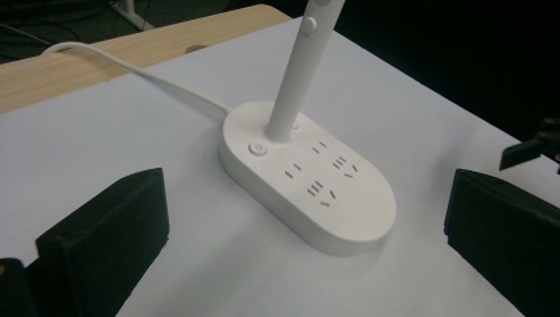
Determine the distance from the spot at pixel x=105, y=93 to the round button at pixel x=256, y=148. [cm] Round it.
17 cm

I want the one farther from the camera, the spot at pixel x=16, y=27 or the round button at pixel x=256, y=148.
the spot at pixel x=16, y=27

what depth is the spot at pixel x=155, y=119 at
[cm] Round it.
29 cm

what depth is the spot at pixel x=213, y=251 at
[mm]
216 mm

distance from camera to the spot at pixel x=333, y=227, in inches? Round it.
9 in

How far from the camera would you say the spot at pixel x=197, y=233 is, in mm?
222 mm

